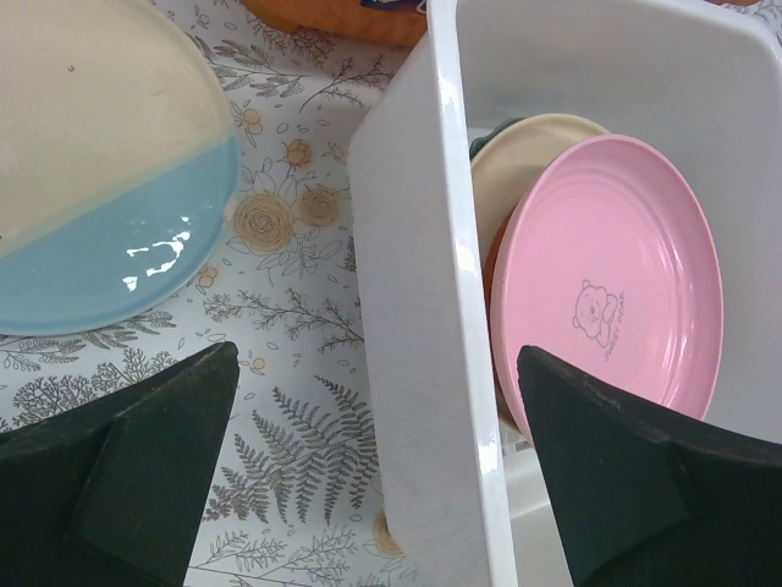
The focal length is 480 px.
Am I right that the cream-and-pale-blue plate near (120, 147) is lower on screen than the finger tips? No.
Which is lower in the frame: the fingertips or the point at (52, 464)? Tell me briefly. The point at (52, 464) is lower in the frame.
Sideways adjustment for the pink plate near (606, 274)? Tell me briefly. About 134 mm right, I think.
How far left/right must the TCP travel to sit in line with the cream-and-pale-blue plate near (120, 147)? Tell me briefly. Close to 155 mm left.
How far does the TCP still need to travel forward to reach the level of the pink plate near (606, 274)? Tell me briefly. Approx. 111 mm.
